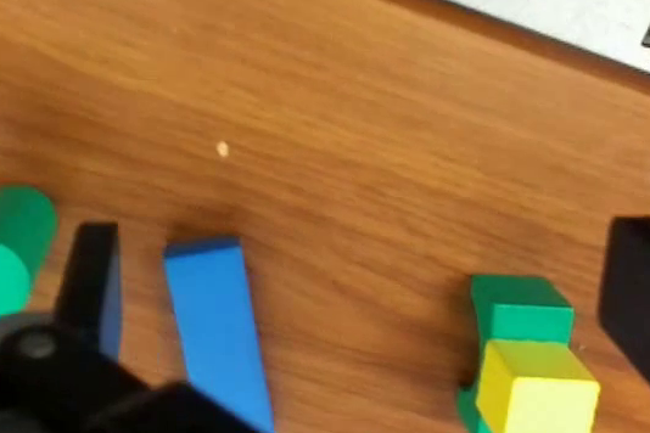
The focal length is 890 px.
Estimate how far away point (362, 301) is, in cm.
36.2
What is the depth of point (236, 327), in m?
0.348
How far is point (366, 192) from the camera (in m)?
0.350
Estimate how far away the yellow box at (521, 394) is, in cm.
31.4
